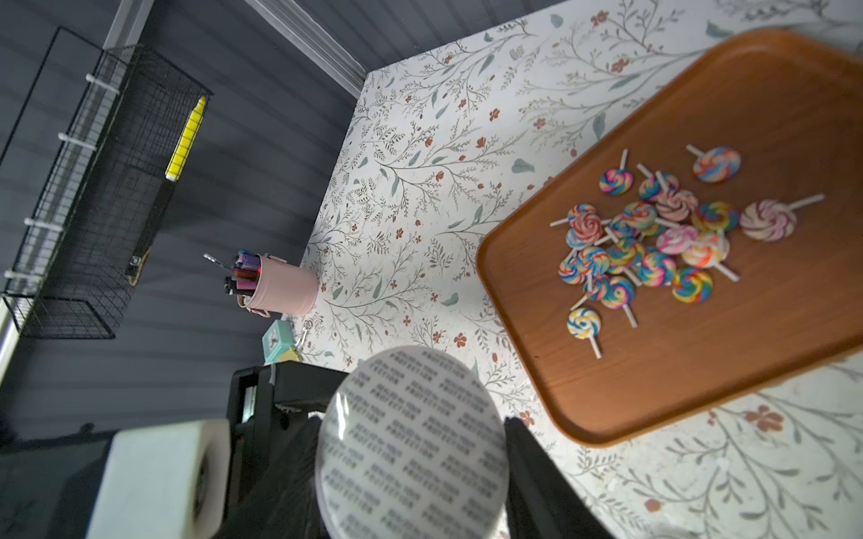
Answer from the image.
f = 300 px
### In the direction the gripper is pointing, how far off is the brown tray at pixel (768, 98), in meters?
~0.202 m.

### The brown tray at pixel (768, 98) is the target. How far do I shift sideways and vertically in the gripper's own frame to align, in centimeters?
26.9 cm to the right and 9.1 cm up.

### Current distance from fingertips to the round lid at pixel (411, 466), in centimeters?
~2.7 cm.

